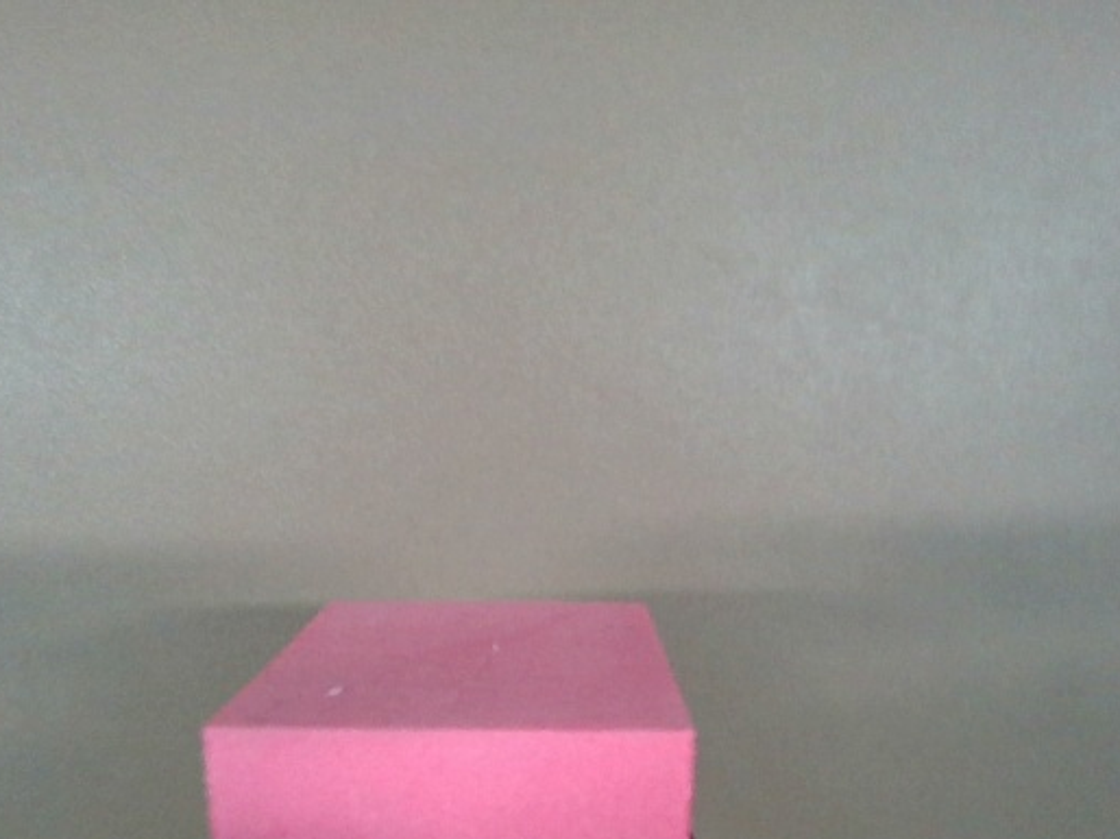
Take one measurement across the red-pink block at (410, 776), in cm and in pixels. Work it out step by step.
Real size ≈ 5.9 cm
Endpoints: (210, 792), (694, 754)
Size in the image = √((694 - 210)² + (792 - 754)²) = 485 px
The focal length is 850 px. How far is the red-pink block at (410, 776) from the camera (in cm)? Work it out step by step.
Distance = focal length · real size / size in the image = 850 · 5.9 / 485 = 10.3 cm
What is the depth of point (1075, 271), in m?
0.241
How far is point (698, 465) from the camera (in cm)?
24.1
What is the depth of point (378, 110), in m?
0.226
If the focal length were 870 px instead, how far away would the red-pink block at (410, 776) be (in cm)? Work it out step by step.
Distance = focal length · real size / size in the image = 870 · 5.9 / 485 = 10.6 cm
